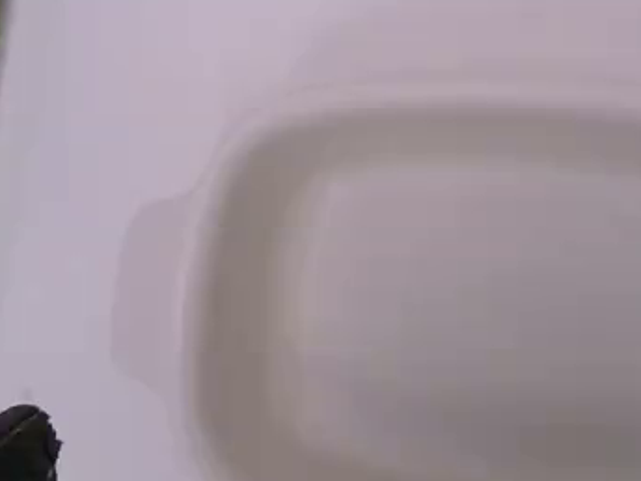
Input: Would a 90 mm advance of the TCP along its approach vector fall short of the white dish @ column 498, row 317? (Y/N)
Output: Y
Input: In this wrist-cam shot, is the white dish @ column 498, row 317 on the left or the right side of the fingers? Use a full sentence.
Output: For alignment with the white dish @ column 498, row 317, the direction of travel is right.
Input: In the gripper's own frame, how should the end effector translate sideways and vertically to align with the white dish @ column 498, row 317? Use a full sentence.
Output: The in-plane displacement from the gripper axis to the white dish @ column 498, row 317 amounts to 33 mm to the right and 82 mm down.
